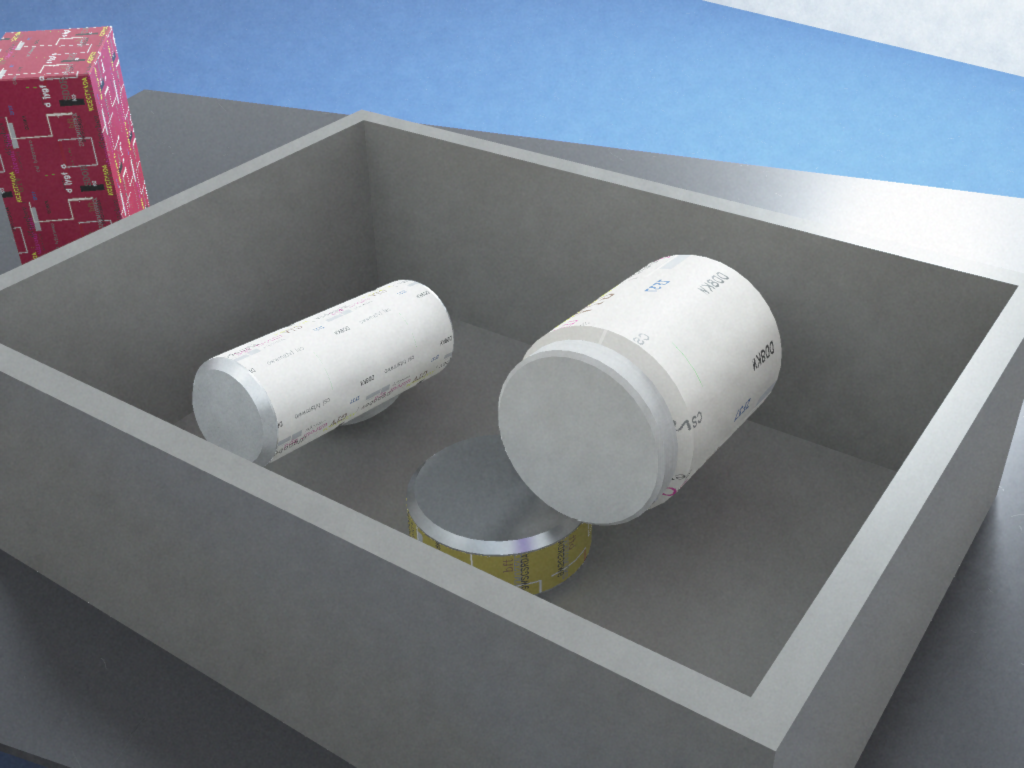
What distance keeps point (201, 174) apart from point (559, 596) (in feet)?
1.82

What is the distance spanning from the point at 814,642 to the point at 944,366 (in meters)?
0.25

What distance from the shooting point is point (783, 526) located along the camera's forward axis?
543mm

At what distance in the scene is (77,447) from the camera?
44.4cm

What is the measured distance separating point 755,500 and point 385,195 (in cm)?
29.4

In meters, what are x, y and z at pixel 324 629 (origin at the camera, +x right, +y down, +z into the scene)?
(-0.066, 0.086, 0.399)

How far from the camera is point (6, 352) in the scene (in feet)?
1.52

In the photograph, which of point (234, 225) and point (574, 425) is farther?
point (234, 225)

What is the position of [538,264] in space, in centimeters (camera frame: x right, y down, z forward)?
(1.5, -6.8, 64.9)

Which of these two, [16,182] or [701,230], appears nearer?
[701,230]

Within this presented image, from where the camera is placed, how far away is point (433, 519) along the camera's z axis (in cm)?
49.8

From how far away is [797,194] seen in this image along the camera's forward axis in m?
0.86

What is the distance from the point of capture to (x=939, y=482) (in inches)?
15.31

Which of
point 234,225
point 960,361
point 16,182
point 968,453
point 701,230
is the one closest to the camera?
point 968,453

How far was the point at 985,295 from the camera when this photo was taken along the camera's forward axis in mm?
506

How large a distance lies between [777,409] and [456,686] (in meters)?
0.29

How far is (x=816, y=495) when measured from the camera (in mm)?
561
